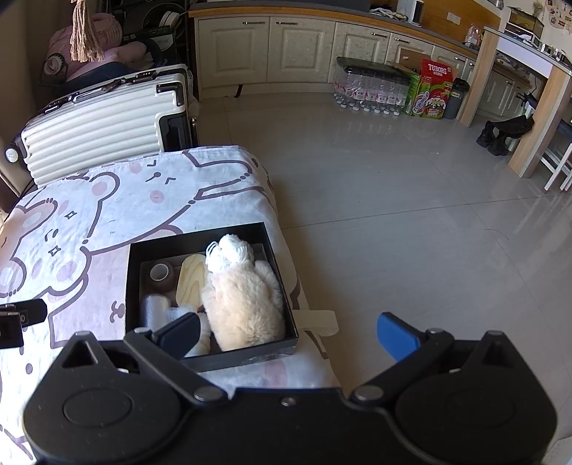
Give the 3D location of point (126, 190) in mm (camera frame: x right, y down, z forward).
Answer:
(-350, -96, 524)

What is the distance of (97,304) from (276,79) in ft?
4.543

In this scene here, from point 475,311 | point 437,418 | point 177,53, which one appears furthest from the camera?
point 177,53

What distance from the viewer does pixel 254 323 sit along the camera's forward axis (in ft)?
0.926

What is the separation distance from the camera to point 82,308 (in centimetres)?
33.5

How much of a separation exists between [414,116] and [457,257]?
105.1cm

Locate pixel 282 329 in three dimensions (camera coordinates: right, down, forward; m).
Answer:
(-0.004, 0.109, 0.296)

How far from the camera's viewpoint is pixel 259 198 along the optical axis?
20.90 inches

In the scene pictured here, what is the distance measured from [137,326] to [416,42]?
187.9 centimetres

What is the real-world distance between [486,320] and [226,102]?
1.436m

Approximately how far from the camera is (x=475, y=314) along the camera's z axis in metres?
0.562

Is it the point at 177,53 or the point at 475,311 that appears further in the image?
the point at 177,53

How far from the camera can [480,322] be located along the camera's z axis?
0.547 meters

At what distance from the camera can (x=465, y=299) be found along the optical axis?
593mm

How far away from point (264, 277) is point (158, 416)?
288 millimetres

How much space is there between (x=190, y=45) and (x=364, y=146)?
3.240 feet

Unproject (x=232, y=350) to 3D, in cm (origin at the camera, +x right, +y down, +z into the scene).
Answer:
(-5.7, 12.3, 26.3)

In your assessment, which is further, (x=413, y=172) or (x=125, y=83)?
(x=413, y=172)

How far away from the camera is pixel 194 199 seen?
1.679ft

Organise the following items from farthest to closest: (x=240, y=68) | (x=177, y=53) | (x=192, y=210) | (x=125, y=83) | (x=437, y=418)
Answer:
(x=240, y=68), (x=177, y=53), (x=125, y=83), (x=192, y=210), (x=437, y=418)

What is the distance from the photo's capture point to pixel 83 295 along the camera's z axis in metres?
0.351

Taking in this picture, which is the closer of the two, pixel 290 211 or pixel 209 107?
pixel 290 211

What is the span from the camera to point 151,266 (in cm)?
37.2
